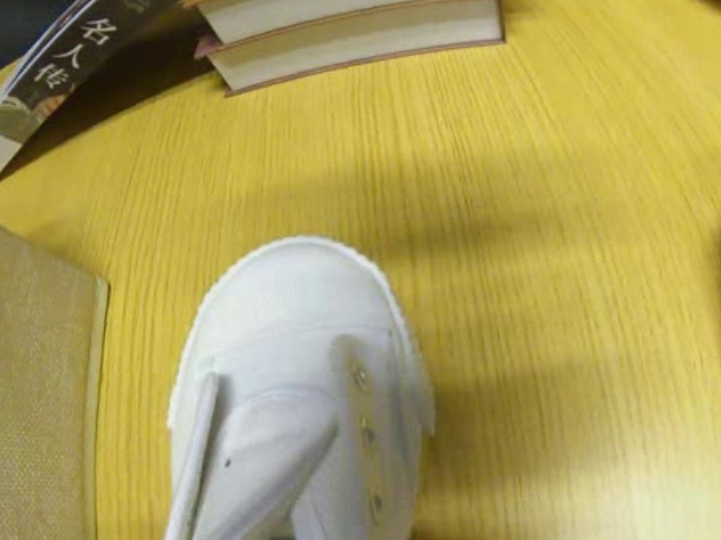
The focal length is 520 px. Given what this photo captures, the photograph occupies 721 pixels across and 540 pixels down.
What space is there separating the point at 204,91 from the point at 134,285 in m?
0.161

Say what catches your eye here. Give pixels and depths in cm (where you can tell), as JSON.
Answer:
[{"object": "white canvas shoe", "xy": [295, 430]}, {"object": "wooden table", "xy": [595, 207], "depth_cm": 20.4}]

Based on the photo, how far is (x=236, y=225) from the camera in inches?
9.97

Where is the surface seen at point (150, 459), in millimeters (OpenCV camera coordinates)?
(-95, 93, 205)

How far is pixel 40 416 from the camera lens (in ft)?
0.623

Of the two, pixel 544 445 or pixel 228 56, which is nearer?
pixel 544 445

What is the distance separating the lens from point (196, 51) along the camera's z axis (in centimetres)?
27.2

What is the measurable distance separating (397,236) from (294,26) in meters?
0.151

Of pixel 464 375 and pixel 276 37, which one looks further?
pixel 276 37

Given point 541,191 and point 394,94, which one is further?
point 394,94

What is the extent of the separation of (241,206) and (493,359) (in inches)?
5.95

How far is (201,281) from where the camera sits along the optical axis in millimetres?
242

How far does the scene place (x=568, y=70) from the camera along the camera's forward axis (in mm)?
250

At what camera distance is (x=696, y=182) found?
0.647ft

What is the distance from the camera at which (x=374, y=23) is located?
26.1cm

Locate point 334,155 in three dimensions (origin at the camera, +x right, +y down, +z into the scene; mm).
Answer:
(-13, -67, 259)

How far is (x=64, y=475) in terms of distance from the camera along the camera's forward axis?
0.623ft

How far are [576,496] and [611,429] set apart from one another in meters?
0.030
